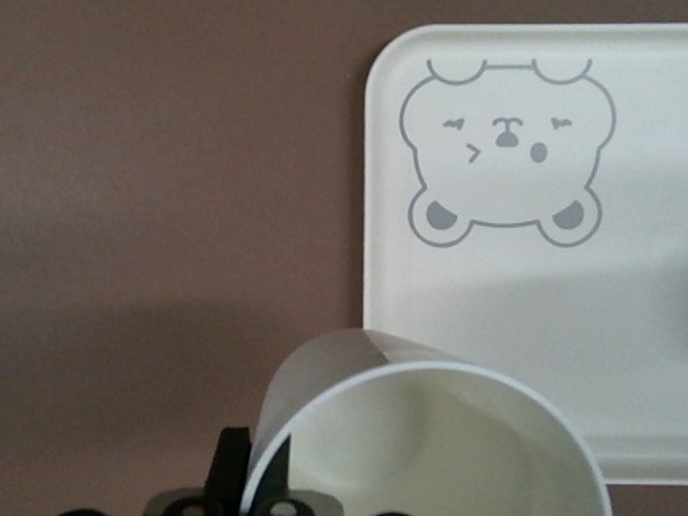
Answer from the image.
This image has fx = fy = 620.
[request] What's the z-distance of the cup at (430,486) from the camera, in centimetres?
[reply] roughly 19.9 centimetres
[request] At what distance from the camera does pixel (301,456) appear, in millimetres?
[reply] roughly 201 millimetres
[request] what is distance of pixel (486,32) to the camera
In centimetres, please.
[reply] roughly 29.3 centimetres
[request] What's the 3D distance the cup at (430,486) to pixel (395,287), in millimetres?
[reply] roughly 125 millimetres
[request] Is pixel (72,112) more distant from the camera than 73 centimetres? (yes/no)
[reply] no
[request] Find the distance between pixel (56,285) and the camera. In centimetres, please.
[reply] roughly 30.4 centimetres
